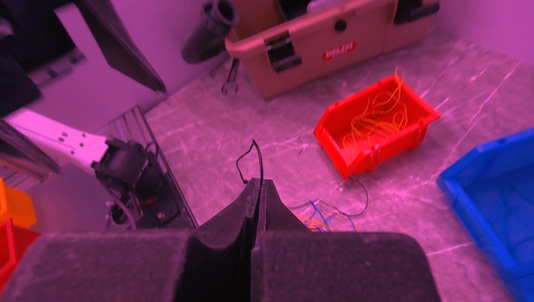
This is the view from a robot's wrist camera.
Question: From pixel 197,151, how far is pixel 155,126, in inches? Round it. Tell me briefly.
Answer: About 7 inches, straight-line.

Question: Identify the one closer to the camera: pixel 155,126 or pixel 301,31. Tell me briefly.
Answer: That's pixel 301,31.

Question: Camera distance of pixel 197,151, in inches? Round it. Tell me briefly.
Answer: Depth: 25 inches.

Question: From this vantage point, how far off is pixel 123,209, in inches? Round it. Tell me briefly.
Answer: 20 inches from the camera.

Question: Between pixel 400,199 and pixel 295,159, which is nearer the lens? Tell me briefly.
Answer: It's pixel 400,199.

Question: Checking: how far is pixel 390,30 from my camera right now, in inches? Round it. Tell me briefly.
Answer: Its depth is about 23 inches.

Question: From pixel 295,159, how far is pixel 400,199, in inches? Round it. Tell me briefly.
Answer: Best guess: 8 inches.

